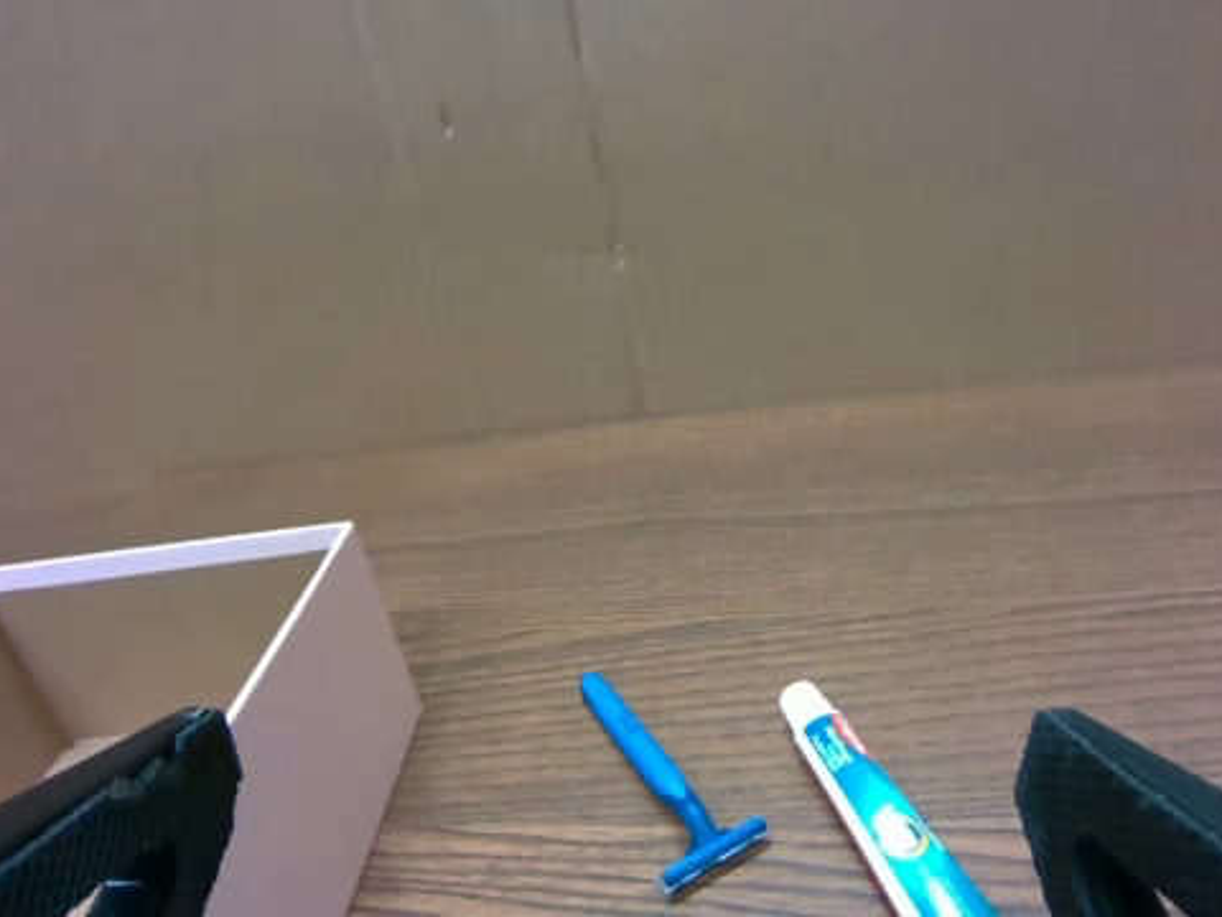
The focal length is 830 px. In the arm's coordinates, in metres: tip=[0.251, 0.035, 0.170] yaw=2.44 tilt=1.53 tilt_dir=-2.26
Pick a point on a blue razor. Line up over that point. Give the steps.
Blue razor: pixel (716, 844)
Where the gripper would land: below the picture
Error right in the picture ≈ 0.003 m
Error up in the picture ≈ 0.125 m
Picture right, in the arm's axes = (cos(yaw), sin(yaw)) = (cos(2.44), sin(2.44)) = (-0.764, 0.645)
Picture up, in the arm's axes = (-sin(yaw), cos(yaw)) = (-0.645, -0.764)
Move = error right · picture right + error up · picture up = 0.003 · (-0.764, 0.645) + 0.125 · (-0.645, -0.764) = (-0.083, -0.094) m
Target = tip + move = (0.251, 0.035) + (-0.083, -0.094) = (0.168, -0.059) m
Distance to move = √((-0.083)² + (-0.094)²) = 0.125 m
Lined up to begin with (within 0.02 m)? 0.125 ≥ 0.02, so no
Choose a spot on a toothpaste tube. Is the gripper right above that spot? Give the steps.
Toothpaste tube: pixel (920, 877)
Where the gripper would land: below the picture
Error right in the picture ≈ 0.064 m
Error up in the picture ≈ 0.098 m
Picture right, in the arm's axes = (cos(yaw), sin(yaw)) = (cos(2.44), sin(2.44)) = (-0.764, 0.645)
Picture up, in the arm's axes = (-sin(yaw), cos(yaw)) = (-0.645, -0.764)
Move = error right · picture right + error up · picture up = 0.064 · (-0.764, 0.645) + 0.098 · (-0.645, -0.764) = (-0.112, -0.034) m
Target = tip + move = (0.251, 0.035) + (-0.112, -0.034) = (0.139, 0.001) m
Distance to move = √((-0.112)² + (-0.034)²) = 0.117 m
Lined up (within 0.02 m)? 0.117 ≥ 0.02, so no
